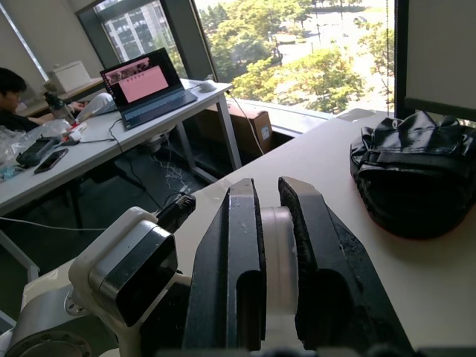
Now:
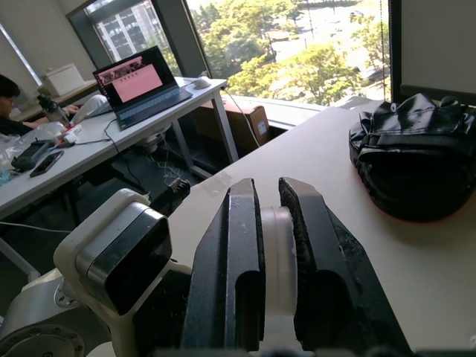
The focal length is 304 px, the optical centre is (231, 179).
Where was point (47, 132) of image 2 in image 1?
[52, 129]
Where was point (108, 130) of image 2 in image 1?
[113, 130]
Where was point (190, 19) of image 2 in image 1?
[198, 19]
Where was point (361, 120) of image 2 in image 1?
[363, 136]
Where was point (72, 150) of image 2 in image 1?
[77, 148]
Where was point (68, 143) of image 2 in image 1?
[72, 141]
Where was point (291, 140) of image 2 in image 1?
[295, 150]
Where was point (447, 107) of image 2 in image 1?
[447, 127]
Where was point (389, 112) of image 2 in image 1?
[390, 129]
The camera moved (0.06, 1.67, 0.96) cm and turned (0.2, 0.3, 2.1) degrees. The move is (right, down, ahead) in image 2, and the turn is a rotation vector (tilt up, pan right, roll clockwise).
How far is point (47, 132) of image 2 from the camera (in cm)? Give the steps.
Match in image 1: (52, 129)
Lens distortion: small
Without the rotation = (52, 129) rotated by (-0.2, -0.3, -2.1) degrees = (48, 137)
Parallax in y = 137 - 132 = 5 px, too small to triangulate
Estimated depth ~ 112.5 cm
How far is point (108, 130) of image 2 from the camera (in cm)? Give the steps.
Match in image 1: (113, 130)
Lens distortion: small
Without the rotation = (113, 130) rotated by (-0.2, -0.3, -2.1) degrees = (110, 135)
Parallax in y = 135 - 130 = 5 px, too small to triangulate
Estimated depth ~ 104.8 cm
